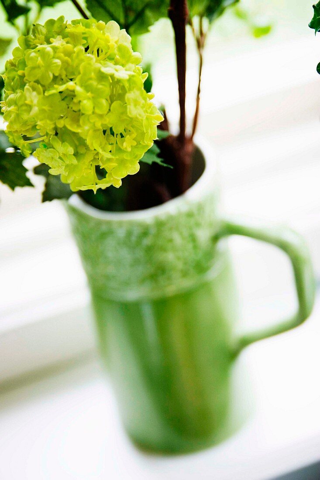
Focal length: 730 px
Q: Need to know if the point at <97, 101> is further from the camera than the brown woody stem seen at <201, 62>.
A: no
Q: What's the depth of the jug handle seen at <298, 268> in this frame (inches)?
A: approx. 20.0 inches
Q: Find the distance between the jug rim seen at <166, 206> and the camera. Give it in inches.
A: approx. 18.8 inches
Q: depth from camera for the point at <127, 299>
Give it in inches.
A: approx. 20.1 inches
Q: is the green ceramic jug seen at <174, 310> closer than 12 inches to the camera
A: no
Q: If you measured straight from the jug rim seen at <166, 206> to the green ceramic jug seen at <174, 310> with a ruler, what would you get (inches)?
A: approx. 3.1 inches
